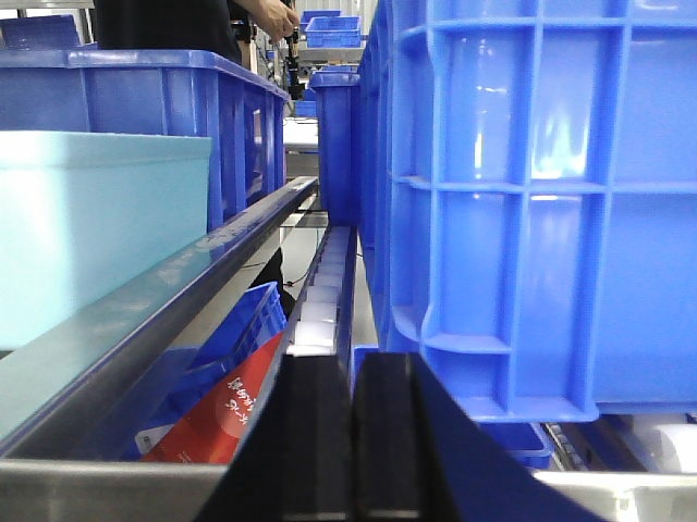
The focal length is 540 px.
Question: Give me the range from the camera to the spot at column 443, row 143. Measure in cm.
Answer: 19.2 cm.

Question: How far away from the viewer does the spot at column 108, row 234 sit? Measure in cm.
Answer: 30.4 cm.

Question: Which is at a greater distance from the camera, the spot at column 234, row 211 or the spot at column 401, row 48?
Answer: The spot at column 234, row 211.

